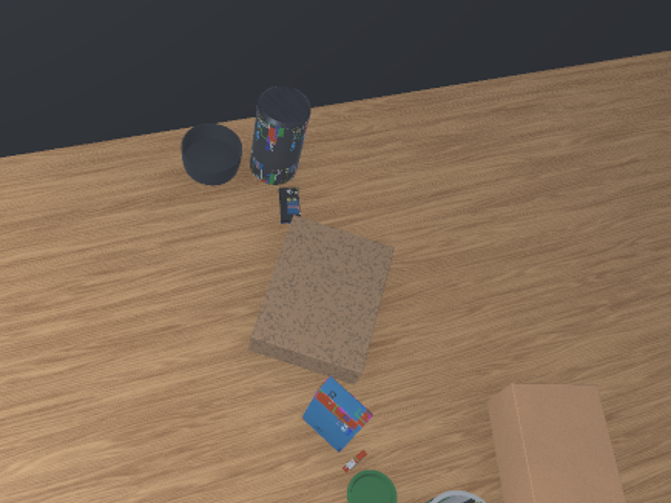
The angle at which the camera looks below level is 57 deg.
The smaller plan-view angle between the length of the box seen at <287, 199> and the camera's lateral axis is 84 deg.
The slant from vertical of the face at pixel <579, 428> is 90 deg.
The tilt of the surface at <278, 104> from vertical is 90 deg.
